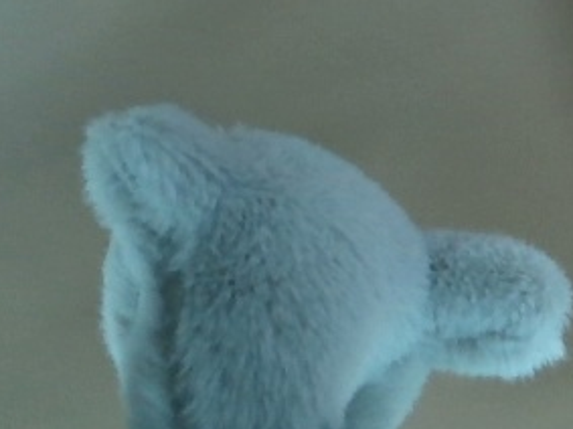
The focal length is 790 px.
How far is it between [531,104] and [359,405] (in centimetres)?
24.7

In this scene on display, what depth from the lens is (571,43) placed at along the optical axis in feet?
1.130

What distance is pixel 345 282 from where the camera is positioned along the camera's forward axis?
149 mm

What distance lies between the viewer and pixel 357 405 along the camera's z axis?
0.152 m

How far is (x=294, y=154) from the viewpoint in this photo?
0.527 ft

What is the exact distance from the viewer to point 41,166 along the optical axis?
395 mm

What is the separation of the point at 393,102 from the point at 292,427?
25.3 cm

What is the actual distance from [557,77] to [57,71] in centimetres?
23.4

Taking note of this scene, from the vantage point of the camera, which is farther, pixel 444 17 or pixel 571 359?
pixel 571 359

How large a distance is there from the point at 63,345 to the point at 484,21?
0.948 feet

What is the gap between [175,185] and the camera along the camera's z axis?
147 mm

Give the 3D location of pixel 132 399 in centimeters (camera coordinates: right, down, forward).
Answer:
(-2.7, 3.3, 14.4)

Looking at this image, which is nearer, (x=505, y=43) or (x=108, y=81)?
(x=505, y=43)

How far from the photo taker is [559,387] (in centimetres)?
44.7

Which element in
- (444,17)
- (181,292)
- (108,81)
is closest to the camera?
(181,292)

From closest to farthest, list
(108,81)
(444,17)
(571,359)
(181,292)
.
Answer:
(181,292) < (444,17) < (108,81) < (571,359)

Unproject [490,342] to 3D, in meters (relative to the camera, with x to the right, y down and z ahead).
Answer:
(0.044, 0.027, 0.172)

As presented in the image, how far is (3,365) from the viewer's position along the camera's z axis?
46.3 centimetres

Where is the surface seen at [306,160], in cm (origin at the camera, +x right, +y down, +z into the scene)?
(0.4, -1.1, 16.1)

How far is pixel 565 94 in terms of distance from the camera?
0.357 metres

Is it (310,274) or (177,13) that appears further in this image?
(177,13)

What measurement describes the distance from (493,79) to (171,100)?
5.96 inches
